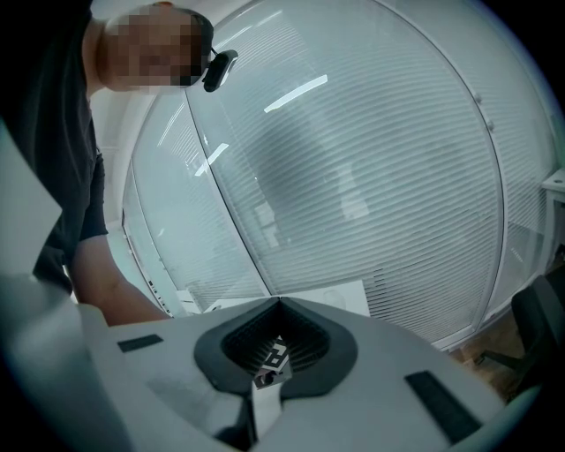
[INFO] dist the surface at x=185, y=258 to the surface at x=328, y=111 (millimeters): 1036
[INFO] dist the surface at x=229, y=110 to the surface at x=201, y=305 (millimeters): 1220
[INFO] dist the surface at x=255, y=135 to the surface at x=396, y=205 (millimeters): 507
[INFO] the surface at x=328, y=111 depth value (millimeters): 312
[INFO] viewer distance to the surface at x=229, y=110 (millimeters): 411
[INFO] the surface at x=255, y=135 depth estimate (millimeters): 409
